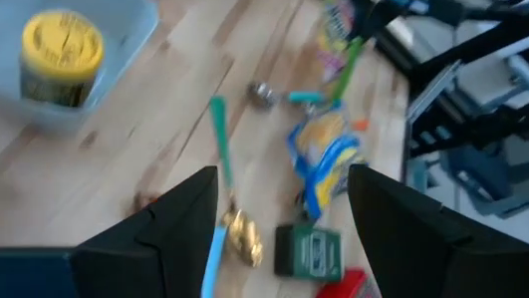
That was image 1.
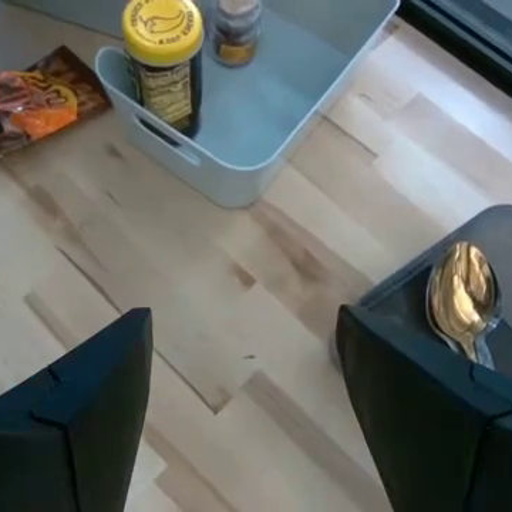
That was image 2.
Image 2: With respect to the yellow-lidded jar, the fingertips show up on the right side of the frame.
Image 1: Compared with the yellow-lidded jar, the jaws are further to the right in the image.
